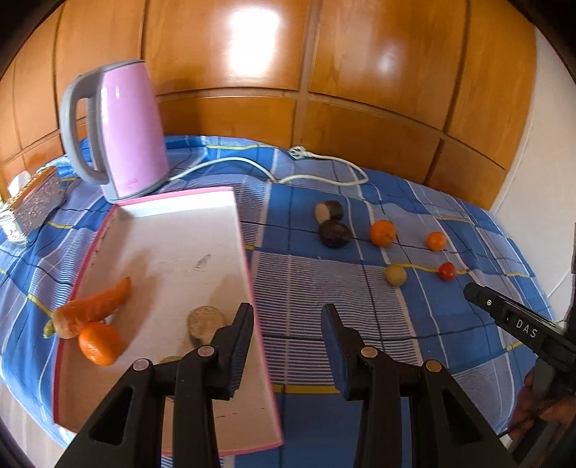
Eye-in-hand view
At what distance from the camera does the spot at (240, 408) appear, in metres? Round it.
approx. 0.13 m
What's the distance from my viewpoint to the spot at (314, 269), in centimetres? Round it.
approx. 25 cm
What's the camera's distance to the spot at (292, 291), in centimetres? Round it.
approx. 22 cm
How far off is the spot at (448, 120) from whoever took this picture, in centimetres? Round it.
approx. 39 cm
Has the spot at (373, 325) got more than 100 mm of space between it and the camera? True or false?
true
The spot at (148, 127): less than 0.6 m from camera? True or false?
true
